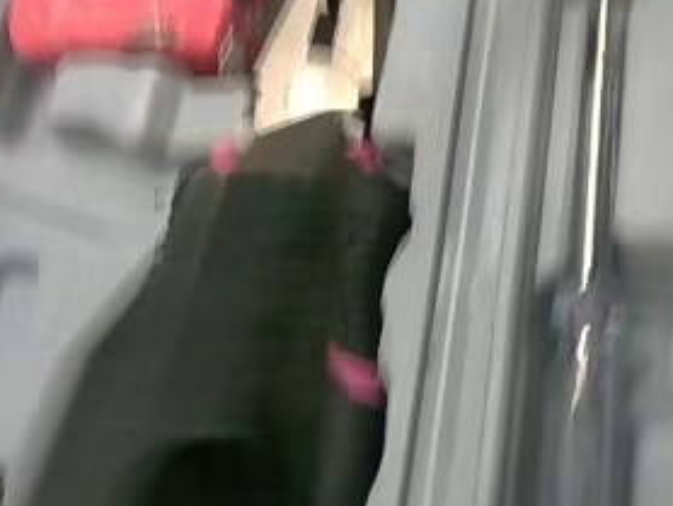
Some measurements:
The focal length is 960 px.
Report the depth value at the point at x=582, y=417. 15.2 cm
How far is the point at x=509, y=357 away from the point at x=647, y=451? 3.0 cm
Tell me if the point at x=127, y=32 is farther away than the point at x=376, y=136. yes
